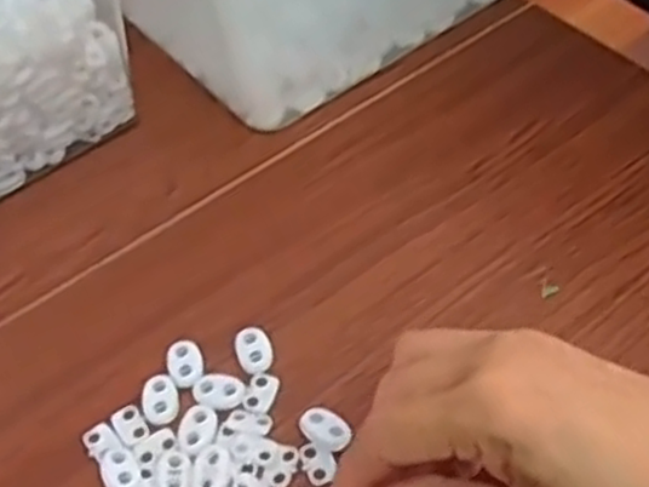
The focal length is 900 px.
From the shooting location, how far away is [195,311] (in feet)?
1.356

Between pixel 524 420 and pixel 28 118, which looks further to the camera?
pixel 28 118

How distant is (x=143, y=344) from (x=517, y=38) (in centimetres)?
28.0

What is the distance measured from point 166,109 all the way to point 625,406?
12.36 inches

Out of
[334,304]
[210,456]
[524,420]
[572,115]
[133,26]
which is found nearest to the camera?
[524,420]

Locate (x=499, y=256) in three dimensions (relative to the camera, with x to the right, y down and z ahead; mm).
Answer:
(83, 6, 430)

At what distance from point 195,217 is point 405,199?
0.106 metres

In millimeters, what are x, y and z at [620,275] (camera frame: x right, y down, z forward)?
(137, 15, 419)

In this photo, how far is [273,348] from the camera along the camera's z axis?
0.399m

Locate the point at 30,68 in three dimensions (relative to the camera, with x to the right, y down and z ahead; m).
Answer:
(-0.143, -0.085, 0.431)

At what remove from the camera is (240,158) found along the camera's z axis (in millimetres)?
478

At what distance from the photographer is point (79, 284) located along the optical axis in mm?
431

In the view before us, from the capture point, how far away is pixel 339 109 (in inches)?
19.33

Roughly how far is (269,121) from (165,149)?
0.193ft

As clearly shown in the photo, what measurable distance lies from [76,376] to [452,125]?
0.764ft

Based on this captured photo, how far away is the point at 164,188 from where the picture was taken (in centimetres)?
46.7

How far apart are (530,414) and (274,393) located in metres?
0.141

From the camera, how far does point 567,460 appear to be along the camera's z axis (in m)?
0.272

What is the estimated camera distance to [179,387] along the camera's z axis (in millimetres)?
389

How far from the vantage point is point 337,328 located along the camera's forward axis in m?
0.406

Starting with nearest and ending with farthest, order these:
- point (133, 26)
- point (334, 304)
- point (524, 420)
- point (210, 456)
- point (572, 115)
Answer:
1. point (524, 420)
2. point (210, 456)
3. point (334, 304)
4. point (572, 115)
5. point (133, 26)

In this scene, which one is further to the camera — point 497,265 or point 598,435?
point 497,265

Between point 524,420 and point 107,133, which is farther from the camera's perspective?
point 107,133
